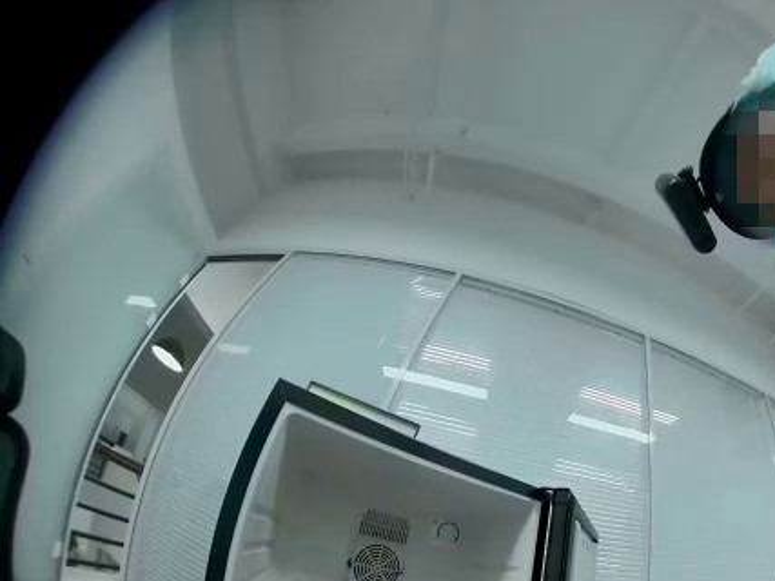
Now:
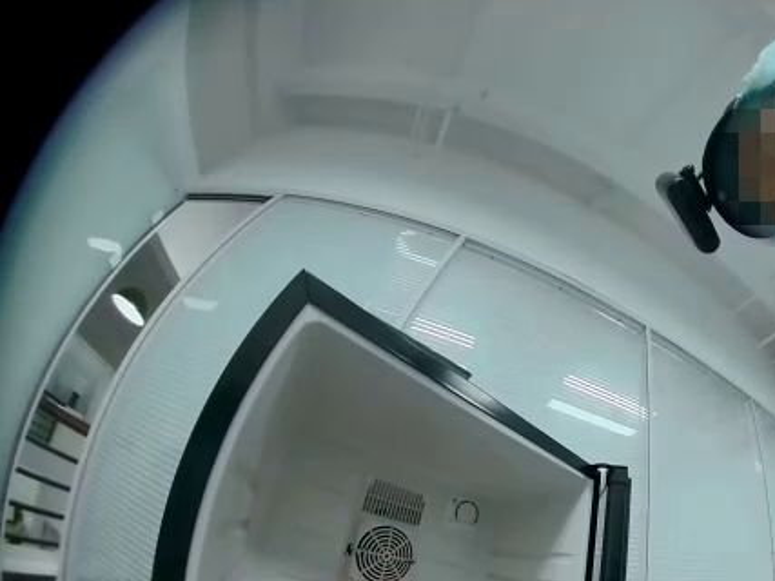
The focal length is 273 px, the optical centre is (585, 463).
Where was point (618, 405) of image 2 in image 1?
[616, 418]
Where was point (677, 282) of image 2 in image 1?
[679, 285]
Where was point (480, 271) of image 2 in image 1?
[476, 305]
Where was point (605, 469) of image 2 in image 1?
[551, 492]
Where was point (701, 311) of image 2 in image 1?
[706, 311]
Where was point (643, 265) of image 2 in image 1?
[641, 274]
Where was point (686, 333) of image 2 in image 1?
[690, 336]
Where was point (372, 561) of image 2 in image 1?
[366, 572]
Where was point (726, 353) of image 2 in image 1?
[736, 351]
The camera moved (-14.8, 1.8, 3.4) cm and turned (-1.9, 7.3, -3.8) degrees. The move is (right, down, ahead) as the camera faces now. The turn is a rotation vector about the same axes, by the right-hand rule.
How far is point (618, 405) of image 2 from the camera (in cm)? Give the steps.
Same point in image 1: (616, 418)
Lens distortion: small
With the camera's turn undone = (616, 418) rotated by (1.9, -7.3, 3.8) degrees = (584, 410)
Shift in x = 584 - 618 = -34 px
Pixels from centre = 584 - 585 = -1 px
Depth = (focal length * move right - pixels from centre * move ahead) / shift = (273 * (-14.8) - (-1) * 3.4) / (-34) = (-4040.4 - (-3.4)) / (-34) = -4037 / (-34) = 118.7 cm
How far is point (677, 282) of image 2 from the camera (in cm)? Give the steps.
Same point in image 1: (679, 285)
Lens distortion: too large to triangulate
Estimated depth ≈ 194.7 cm
